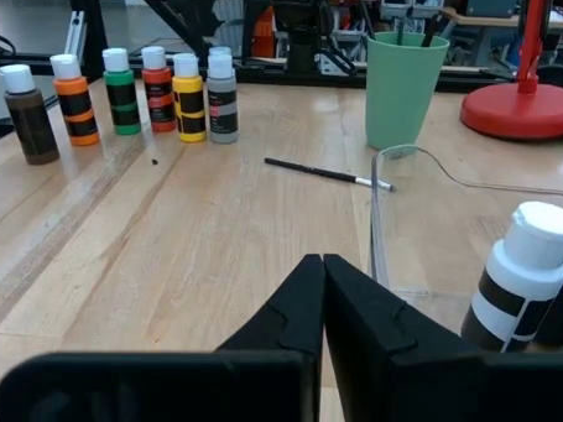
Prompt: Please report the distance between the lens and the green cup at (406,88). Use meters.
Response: Its depth is about 0.431 meters.

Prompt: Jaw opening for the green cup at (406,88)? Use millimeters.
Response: Roughly 72 millimeters.

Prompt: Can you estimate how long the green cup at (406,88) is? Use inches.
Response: I make the green cup at (406,88) about 4.9 inches.

